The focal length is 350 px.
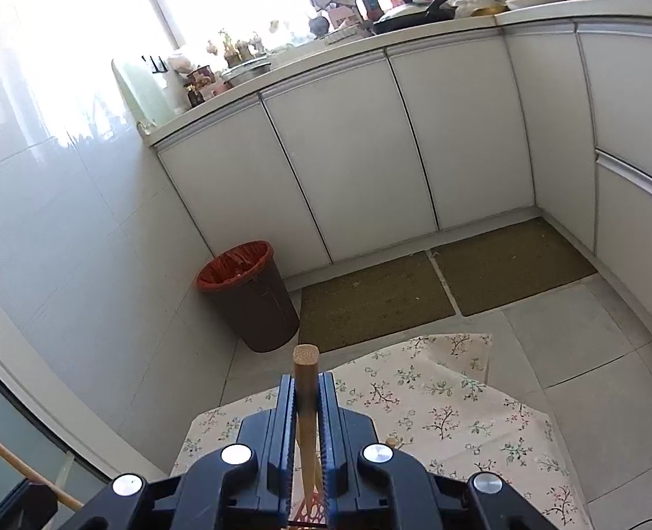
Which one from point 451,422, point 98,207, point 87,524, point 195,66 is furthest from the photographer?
point 195,66

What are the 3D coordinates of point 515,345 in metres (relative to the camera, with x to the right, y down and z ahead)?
(0.492, 0.196, 0.801)

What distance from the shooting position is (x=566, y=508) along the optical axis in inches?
10.41

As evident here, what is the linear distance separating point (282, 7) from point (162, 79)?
2.117 feet

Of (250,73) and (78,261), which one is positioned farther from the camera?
(250,73)

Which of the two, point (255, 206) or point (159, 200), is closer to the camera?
point (159, 200)

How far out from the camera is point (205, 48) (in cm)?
136.8

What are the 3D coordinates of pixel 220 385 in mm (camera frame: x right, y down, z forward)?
(-332, 378, 1033)

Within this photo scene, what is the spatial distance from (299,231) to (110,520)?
3.898ft

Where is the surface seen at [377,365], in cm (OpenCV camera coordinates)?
(8.6, 16.5, 56.3)

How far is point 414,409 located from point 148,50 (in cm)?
157.3

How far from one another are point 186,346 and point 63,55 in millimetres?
953

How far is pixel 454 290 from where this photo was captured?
1062 millimetres

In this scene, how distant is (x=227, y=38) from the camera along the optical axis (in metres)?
1.363

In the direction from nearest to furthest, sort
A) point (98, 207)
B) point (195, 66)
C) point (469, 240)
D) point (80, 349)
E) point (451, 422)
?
point (451, 422) < point (80, 349) < point (98, 207) < point (469, 240) < point (195, 66)

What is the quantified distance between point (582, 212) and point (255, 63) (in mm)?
1339

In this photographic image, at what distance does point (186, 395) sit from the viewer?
2.803 feet

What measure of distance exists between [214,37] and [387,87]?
3.186 feet

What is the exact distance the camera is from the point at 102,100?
2.676 ft

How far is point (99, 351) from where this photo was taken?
2.022 feet

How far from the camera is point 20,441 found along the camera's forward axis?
11.56 inches

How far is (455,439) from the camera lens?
0.415 metres

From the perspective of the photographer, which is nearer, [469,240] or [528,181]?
[528,181]
